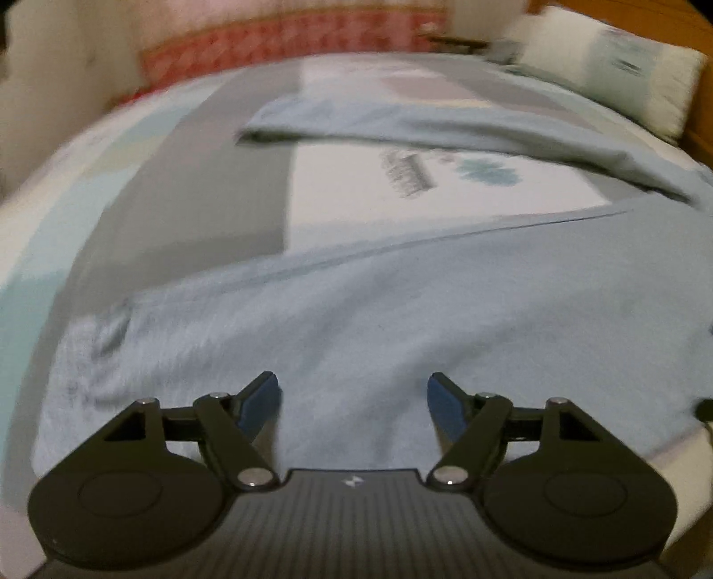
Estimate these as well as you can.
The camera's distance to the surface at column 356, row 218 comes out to 9.9 inches.
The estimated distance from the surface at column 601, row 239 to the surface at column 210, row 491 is 12.5 inches.
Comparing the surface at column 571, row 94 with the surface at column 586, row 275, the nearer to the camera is the surface at column 586, row 275.
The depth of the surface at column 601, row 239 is 9.0 inches.
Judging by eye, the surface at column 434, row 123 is 14.2 inches from the camera.
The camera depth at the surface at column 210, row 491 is 2.1 inches.
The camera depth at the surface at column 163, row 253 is 9.4 inches.
